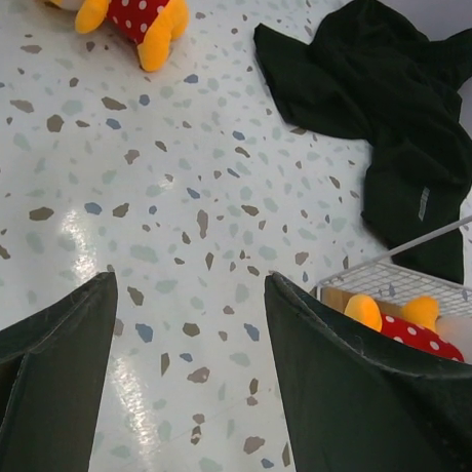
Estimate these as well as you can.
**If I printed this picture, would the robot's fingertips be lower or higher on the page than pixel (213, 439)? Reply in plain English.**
The robot's fingertips are higher in the picture.

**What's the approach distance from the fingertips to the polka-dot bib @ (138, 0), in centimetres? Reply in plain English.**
The approach-axis offset between the TCP and the polka-dot bib @ (138, 0) is 35.9 cm.

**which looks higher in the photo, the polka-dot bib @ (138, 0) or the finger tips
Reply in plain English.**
The polka-dot bib @ (138, 0) is higher in the photo.

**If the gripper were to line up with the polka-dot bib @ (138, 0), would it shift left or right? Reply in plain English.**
For alignment with the polka-dot bib @ (138, 0), the direction of travel is left.

